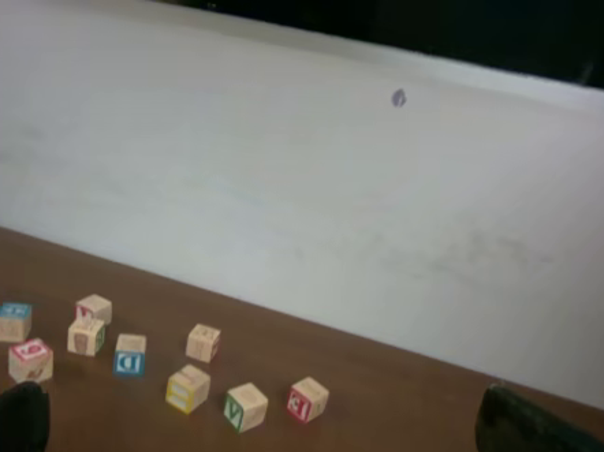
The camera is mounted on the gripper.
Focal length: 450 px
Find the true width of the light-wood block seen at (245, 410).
~4.0 cm.
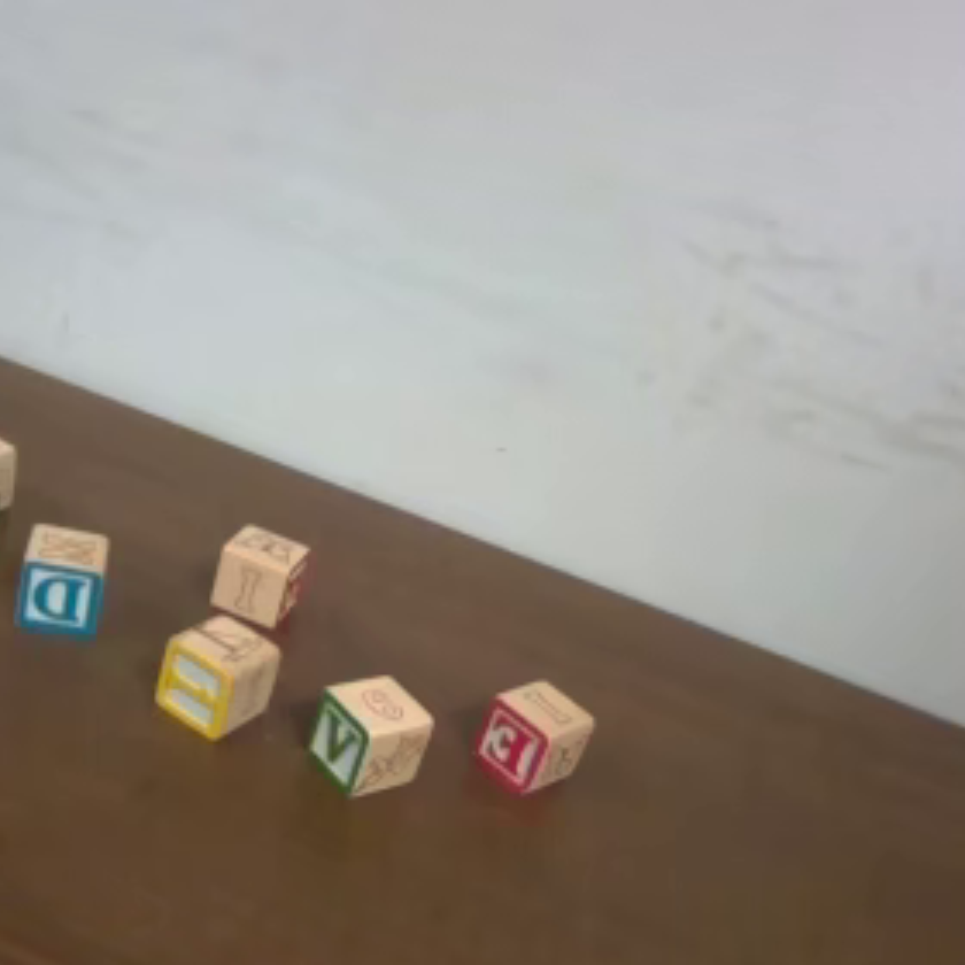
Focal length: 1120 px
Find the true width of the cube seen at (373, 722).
~4.6 cm.
